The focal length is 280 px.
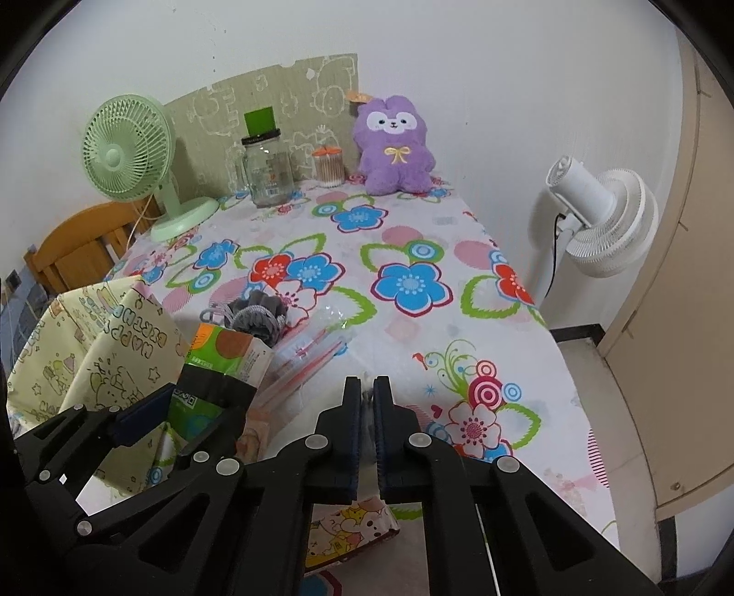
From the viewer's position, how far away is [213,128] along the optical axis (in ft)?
1.517

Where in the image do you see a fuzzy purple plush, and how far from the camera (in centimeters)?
(395, 147), 42.0 centimeters

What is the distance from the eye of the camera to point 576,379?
918 millimetres

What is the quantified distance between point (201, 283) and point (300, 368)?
217 mm

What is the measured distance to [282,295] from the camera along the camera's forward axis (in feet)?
0.948

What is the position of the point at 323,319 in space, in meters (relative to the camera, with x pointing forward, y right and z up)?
(0.229, -0.034, -0.004)

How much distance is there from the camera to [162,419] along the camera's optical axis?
0.410ft

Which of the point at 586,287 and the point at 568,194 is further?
the point at 586,287

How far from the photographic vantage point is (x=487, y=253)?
31.8 centimetres

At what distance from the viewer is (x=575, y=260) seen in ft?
1.662

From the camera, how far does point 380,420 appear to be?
3.53 inches

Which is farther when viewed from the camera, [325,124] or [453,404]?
[325,124]

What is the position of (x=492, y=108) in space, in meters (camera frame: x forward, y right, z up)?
(0.452, 0.281, 0.453)

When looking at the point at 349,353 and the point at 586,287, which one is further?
the point at 586,287

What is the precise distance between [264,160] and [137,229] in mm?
486

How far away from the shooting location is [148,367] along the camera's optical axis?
0.556ft

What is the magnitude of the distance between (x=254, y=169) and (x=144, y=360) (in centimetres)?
38.5

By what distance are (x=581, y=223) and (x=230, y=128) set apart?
0.806 metres
